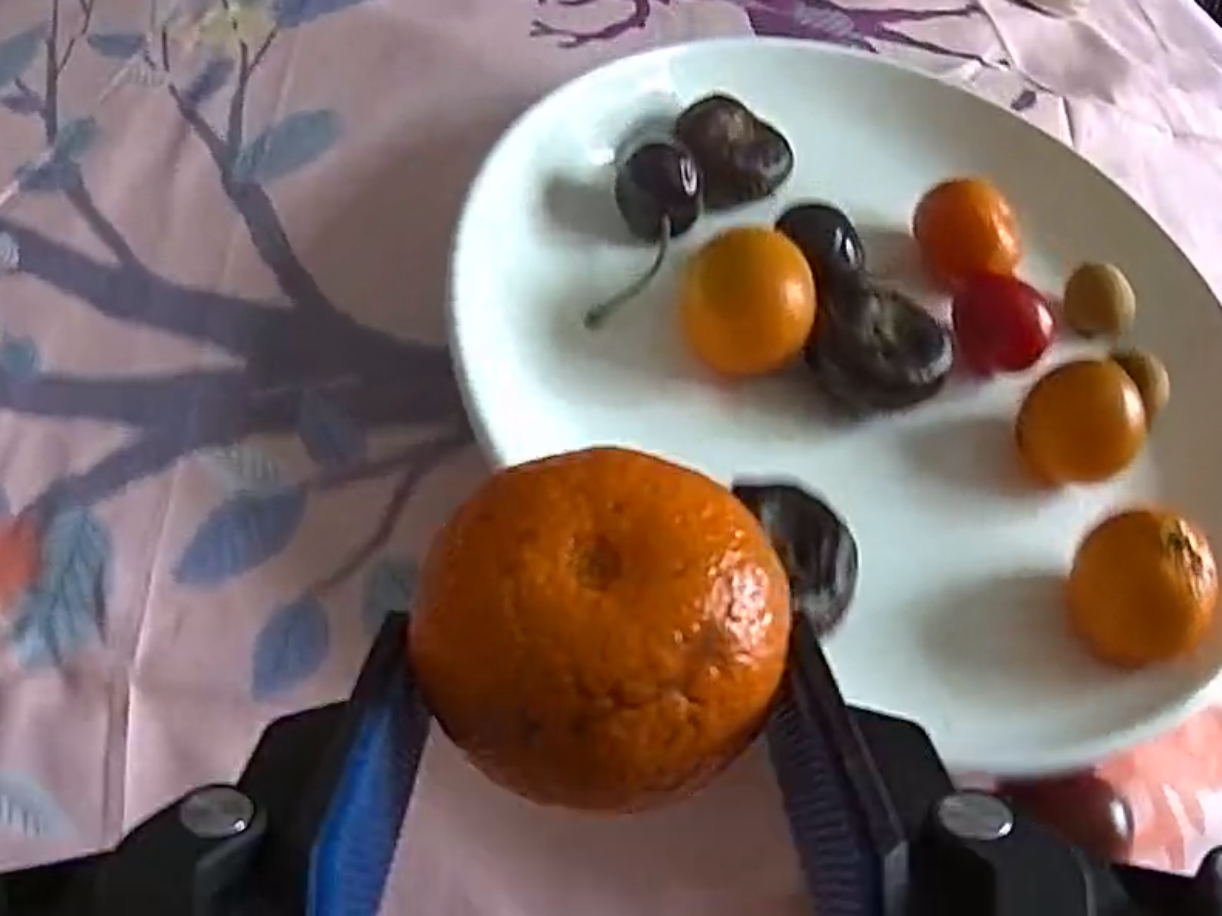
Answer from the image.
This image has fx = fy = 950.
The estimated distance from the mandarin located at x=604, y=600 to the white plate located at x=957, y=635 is 0.154 m.
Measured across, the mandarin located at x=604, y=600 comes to 0.042 m.
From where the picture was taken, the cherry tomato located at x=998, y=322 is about 0.259 m away.
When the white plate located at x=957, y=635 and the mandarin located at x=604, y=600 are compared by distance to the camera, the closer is the mandarin.
